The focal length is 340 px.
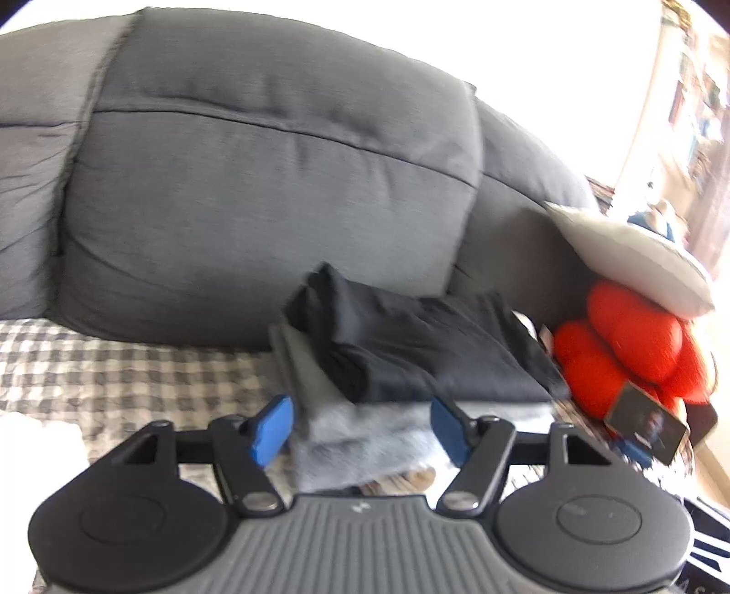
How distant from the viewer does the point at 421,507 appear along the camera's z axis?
0.191 ft

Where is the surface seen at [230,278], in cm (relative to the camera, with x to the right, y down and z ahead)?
(-14.1, -4.7, 35.2)

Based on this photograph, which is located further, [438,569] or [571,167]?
[571,167]

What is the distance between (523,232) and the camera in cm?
58.0

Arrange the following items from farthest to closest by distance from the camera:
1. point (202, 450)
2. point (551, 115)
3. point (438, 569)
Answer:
point (551, 115) → point (202, 450) → point (438, 569)

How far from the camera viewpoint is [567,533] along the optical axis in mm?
45

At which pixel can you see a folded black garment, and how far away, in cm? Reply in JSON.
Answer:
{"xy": [411, 347], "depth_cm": 25.0}

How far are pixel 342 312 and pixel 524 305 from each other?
485 millimetres

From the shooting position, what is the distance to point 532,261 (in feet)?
1.950

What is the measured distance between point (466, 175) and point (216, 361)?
0.447 m

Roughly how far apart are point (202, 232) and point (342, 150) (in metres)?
0.199

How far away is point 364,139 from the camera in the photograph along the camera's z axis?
1.321ft

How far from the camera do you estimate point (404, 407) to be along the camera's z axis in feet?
0.730

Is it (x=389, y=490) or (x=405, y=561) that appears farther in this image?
(x=389, y=490)

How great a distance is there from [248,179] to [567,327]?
651 mm

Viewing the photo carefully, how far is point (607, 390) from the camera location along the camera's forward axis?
0.462 meters

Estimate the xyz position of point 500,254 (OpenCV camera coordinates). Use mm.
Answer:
(254, -122, 571)

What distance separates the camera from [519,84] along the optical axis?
0.654 m
